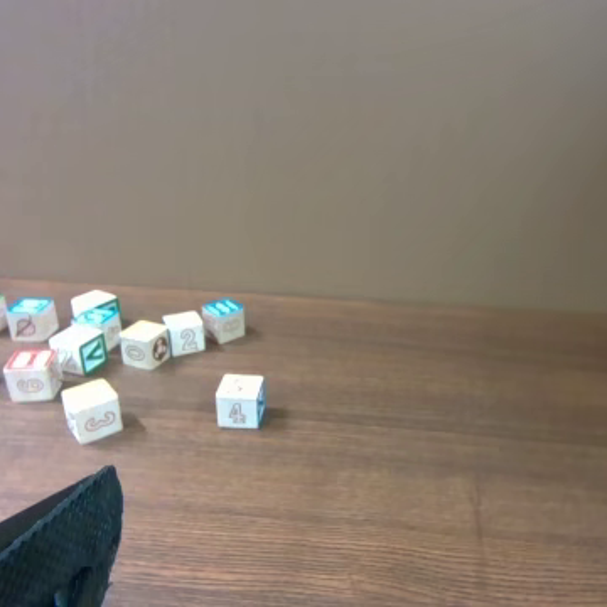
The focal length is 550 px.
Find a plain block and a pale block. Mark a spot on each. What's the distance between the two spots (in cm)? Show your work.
Plain block: pixel (145, 339), depth ≈ 46.6 cm
Pale block: pixel (182, 322), depth ≈ 49.6 cm
Gap across the image ≈ 2.5 cm
Depth gap = 49.6 − 46.6 = 3.0 cm
Total distance = √(gap across the image² + depth gap²) = √(2.5² + 3.0²) = 3.9 cm
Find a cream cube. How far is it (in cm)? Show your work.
Pixel: (90, 402)
Opposite edges: (84, 385), (102, 437)
Size in pixels = √((102 − 84)² + (437 − 385)²) = 55 px
Physical size ≈ 4.0 cm
Distance from the camera = focal length × physical size ÷ size in pixels = 550 × 4.0 ÷ 55 = 40.0 cm
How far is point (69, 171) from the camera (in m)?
0.584
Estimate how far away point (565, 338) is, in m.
0.584
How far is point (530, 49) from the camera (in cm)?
53.2
